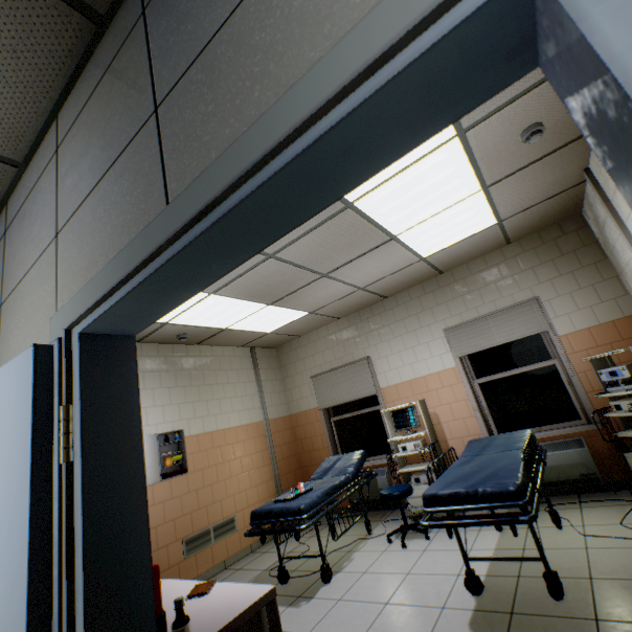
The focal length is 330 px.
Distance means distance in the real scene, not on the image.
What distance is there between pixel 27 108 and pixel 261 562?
5373 millimetres

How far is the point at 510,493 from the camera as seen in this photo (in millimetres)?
2411

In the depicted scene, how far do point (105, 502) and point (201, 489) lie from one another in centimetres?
441

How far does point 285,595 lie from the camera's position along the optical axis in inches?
139

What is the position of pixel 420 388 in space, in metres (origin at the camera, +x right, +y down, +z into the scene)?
(1.68, 1.17, 5.43)

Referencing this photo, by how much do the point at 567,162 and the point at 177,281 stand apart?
12.6 ft

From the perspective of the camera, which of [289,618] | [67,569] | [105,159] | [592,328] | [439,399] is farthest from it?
[439,399]

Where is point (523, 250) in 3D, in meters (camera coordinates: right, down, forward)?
(2.97, -0.94, 4.77)

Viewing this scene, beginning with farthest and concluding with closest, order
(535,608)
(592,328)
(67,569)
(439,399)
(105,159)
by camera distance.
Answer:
(439,399) → (592,328) → (535,608) → (105,159) → (67,569)

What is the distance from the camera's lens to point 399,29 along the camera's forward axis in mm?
527

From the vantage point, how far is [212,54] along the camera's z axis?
0.89 m

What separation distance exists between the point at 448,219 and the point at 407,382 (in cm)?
287

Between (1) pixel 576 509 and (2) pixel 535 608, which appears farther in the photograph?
(1) pixel 576 509

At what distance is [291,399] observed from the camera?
6942mm

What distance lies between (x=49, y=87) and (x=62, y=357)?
1.30m

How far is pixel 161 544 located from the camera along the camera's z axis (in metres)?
4.26

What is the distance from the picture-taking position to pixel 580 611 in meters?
2.26

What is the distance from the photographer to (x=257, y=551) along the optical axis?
5116 mm

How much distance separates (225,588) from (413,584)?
2.11m

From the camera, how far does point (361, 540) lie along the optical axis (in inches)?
177

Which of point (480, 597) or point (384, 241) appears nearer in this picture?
point (480, 597)

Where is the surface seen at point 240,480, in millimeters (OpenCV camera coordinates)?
(-1226, 2662, 5475)
